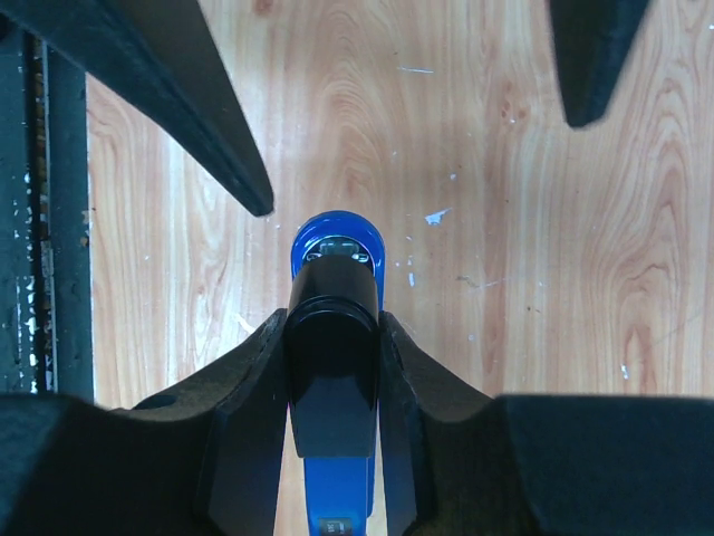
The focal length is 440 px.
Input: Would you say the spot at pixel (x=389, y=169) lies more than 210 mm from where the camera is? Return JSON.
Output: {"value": true}
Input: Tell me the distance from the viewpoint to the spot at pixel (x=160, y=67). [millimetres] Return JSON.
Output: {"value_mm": 83}
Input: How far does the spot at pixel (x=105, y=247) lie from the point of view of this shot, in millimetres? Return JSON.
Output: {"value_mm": 283}
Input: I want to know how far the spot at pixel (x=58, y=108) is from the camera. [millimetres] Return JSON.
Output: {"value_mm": 294}
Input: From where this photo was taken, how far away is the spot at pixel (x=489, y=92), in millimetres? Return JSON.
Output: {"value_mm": 273}
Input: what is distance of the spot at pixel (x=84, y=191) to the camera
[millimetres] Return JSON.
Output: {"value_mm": 296}
